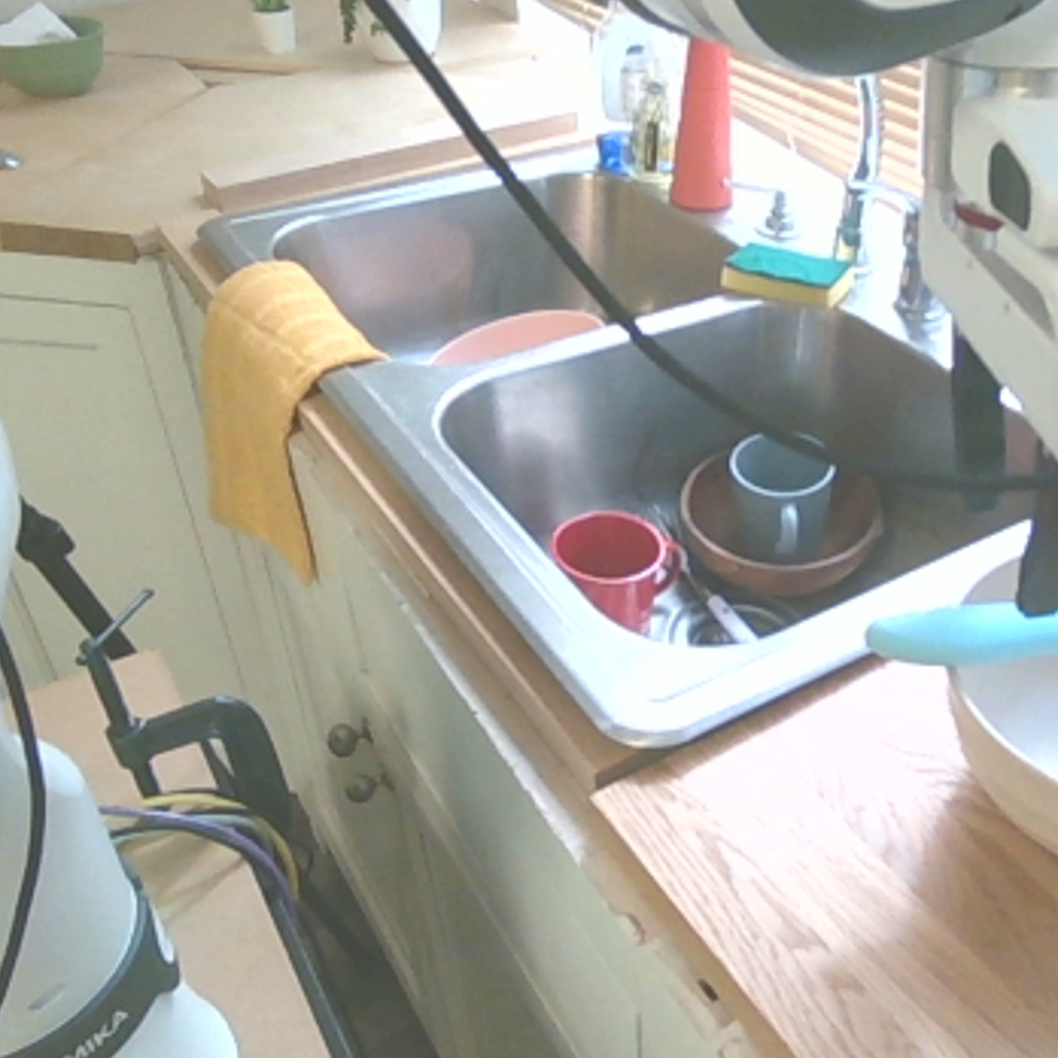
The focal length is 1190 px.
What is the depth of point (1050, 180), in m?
0.367
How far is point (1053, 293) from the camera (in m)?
0.376
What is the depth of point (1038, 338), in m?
0.415
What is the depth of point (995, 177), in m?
0.391
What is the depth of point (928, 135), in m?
0.428
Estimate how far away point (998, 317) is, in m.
0.455
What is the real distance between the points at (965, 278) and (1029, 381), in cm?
8.2
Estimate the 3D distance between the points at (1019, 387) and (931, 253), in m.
0.124
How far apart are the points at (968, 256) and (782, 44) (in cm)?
16.8
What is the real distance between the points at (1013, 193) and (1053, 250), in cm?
2.2
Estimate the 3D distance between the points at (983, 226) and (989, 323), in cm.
4.6
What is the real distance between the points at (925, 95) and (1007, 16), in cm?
7.1
